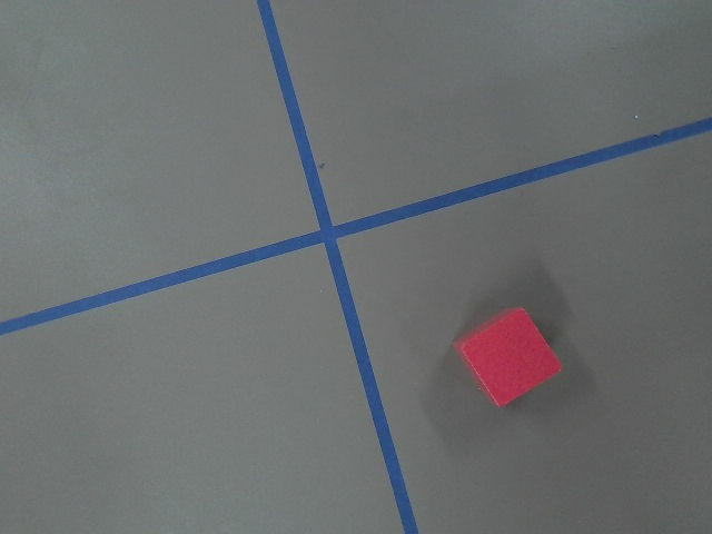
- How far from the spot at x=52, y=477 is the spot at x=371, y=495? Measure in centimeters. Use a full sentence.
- The estimated distance from the spot at x=52, y=477 to the spot at x=371, y=495 is 25.1 cm.
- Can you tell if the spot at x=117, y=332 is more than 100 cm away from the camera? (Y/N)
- N.
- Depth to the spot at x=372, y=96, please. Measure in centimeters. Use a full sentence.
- Seen from the camera, the spot at x=372, y=96 lies at a depth of 41.8 cm.
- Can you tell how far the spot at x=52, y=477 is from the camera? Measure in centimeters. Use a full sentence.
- The estimated depth of the spot at x=52, y=477 from the camera is 40.6 cm.
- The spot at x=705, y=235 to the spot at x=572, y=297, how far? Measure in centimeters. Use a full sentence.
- The distance from the spot at x=705, y=235 to the spot at x=572, y=297 is 11.3 cm.
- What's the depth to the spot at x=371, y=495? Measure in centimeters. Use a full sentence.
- The distance between the camera and the spot at x=371, y=495 comes out to 39.2 cm.
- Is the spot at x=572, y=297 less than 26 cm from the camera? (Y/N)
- N.
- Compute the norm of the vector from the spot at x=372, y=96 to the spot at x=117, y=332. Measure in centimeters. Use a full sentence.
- The spot at x=117, y=332 lies at a distance from the spot at x=372, y=96 of about 27.9 cm.
